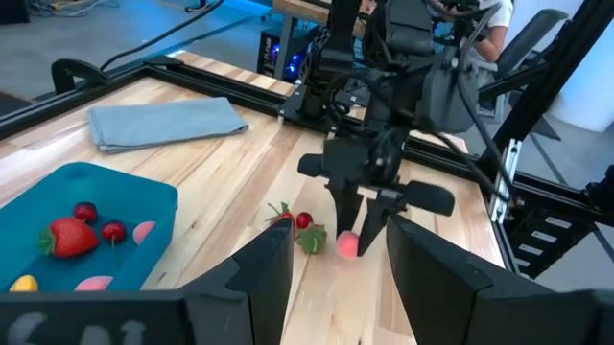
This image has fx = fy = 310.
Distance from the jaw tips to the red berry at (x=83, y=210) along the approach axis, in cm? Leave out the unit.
20.8
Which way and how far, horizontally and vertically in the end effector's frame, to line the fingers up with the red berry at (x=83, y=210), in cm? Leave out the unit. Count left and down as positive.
[26.0, 9.6]
